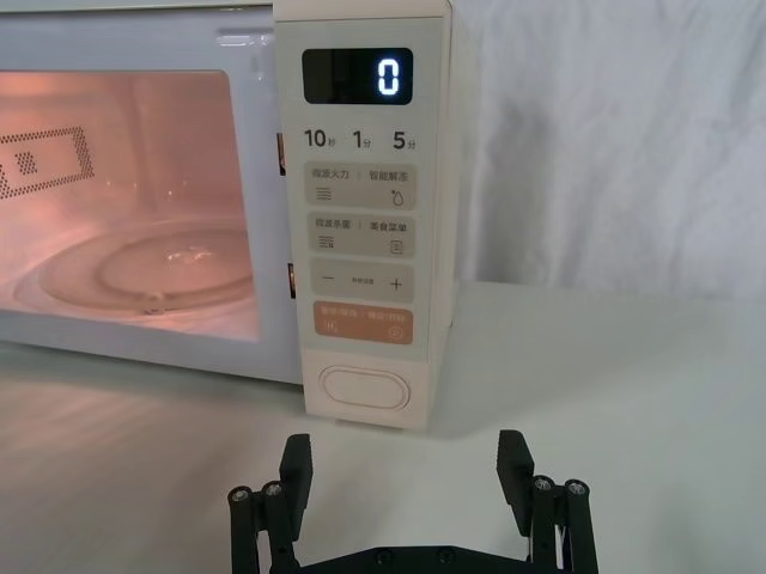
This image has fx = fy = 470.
**Question:** Can you see whether the black digital display or the large cream pill-shaped button at <350, 385> is farther from the camera?
**Answer:** the large cream pill-shaped button

**Question:** Length of the black digital display?
**Answer:** approximately 5.2 centimetres

**Question:** Could you tell me how long the large cream pill-shaped button at <350, 385> is in the real world?
**Answer:** approximately 5.6 centimetres

